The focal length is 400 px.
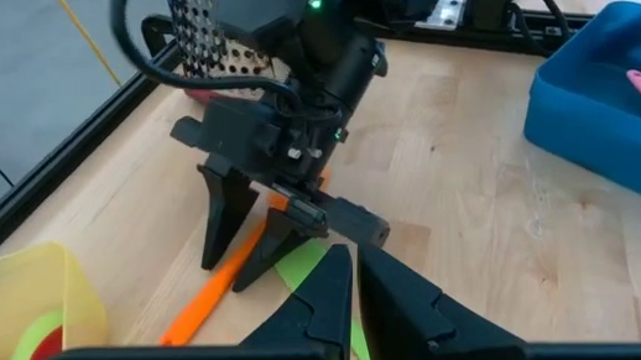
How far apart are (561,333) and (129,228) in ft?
1.119

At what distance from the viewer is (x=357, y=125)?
0.415 meters

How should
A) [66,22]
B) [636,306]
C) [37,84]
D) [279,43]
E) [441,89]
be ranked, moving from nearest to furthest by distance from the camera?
[279,43]
[636,306]
[441,89]
[37,84]
[66,22]

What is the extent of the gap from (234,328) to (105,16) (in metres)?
3.041

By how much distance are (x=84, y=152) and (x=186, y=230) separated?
6.47 inches

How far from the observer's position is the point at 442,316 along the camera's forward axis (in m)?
0.066

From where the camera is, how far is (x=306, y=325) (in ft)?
0.206

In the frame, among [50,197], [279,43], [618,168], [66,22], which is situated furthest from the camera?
[66,22]

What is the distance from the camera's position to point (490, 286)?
0.944 ft

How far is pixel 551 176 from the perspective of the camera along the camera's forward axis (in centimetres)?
35.2

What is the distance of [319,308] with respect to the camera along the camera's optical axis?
69mm

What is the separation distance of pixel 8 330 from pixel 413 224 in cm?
30.8

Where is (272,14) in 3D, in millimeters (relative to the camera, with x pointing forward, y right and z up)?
(202, -24, 83)

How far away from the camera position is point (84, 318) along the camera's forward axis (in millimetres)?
248

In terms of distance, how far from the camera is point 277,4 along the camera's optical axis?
20.3 centimetres

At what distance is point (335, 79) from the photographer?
0.253 metres

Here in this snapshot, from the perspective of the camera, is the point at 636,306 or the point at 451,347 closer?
the point at 451,347

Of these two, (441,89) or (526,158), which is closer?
(526,158)

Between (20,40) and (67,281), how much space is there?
10.113 ft

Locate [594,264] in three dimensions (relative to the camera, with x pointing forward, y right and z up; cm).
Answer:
(29.4, 20.1, -6.2)

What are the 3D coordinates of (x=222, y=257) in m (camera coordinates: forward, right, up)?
(0.317, -0.079, -0.062)

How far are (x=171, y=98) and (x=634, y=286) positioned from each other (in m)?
0.472

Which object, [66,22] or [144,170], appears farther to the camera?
[66,22]
